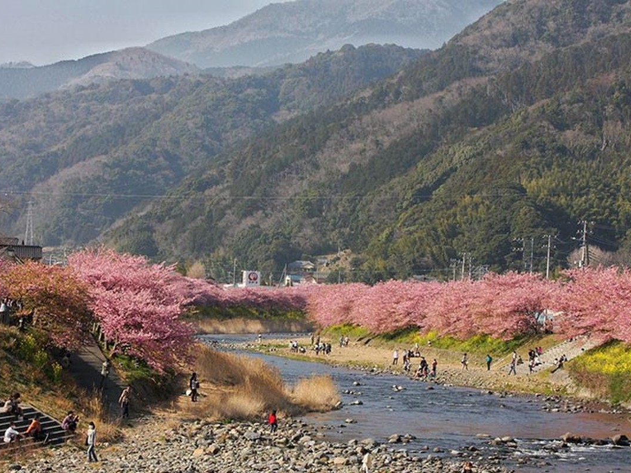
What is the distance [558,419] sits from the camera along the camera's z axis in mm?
51699

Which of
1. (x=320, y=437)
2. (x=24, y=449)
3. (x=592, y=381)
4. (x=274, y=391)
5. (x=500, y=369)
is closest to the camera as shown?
(x=24, y=449)

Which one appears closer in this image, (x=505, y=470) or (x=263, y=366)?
(x=505, y=470)

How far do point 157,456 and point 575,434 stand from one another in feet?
63.6

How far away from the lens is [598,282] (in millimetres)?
72633

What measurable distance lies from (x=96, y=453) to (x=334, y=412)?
699 inches

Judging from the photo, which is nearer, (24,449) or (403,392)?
(24,449)

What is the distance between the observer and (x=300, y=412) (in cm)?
5078

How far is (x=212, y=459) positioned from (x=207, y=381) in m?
20.7

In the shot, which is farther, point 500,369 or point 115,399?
point 500,369

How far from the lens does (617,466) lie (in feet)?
125

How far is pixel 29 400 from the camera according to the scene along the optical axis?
132 ft

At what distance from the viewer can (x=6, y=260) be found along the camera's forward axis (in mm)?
61623

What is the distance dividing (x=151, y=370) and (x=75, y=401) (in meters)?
11.4

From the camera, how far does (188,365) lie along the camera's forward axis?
56257 millimetres

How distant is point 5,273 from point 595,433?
29.5 meters

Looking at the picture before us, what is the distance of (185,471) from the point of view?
1353 inches

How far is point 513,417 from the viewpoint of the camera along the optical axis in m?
52.3

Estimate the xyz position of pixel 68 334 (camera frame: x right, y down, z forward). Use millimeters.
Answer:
(-11294, 4482, 46774)

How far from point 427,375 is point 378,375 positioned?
4.27 meters

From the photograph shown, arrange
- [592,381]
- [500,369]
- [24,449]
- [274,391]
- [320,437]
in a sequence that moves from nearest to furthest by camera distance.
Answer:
[24,449] → [320,437] → [274,391] → [592,381] → [500,369]

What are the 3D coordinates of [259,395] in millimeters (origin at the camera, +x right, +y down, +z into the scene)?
(-2755, 7815, 50116)

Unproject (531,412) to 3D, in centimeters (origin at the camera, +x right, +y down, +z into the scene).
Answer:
(1154, 941, 5470)
